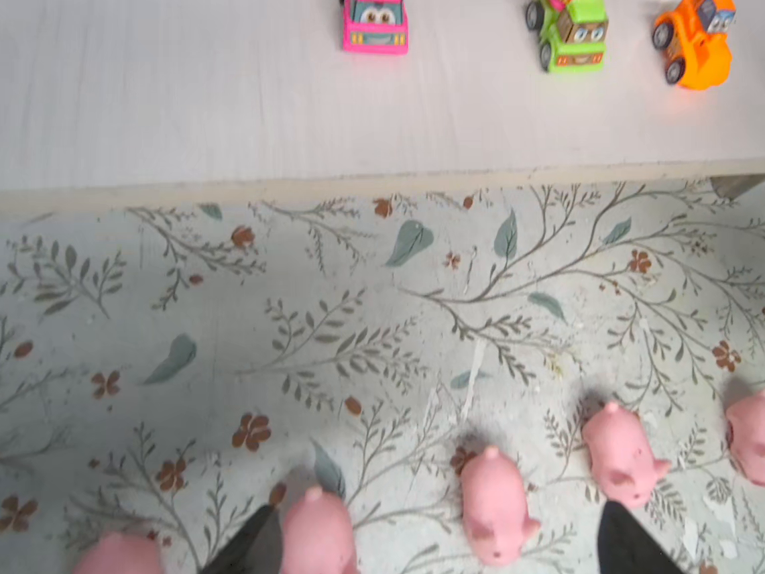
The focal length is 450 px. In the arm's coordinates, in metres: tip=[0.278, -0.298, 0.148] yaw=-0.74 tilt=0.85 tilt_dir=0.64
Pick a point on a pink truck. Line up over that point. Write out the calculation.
Pink truck: at (373, 1)
Where the gripper would land: (374, 490)
Gap right in the image ≈ -0.017 m
Gap up in the image ≈ 0.181 m
Image right, in the arm's axes = (cos(yaw), sin(yaw)) = (cos(-0.74), sin(-0.74)) = (0.738, -0.674)
Image up, in the arm's axes = (-sin(yaw), cos(yaw)) = (0.674, 0.738)
Move = gap right * image right + gap up * image up = -0.017 * (0.738, -0.674) + 0.181 * (0.674, 0.738) = (0.109, 0.145) m
New position = tip + move = (0.278, -0.298) + (0.109, 0.145) = (0.387, -0.153) m
Length of the move = sqrt(0.109^2 + 0.145^2) = 0.181 m
Already lined up (within 0.02 m)? 0.181 >= 0.02, so no
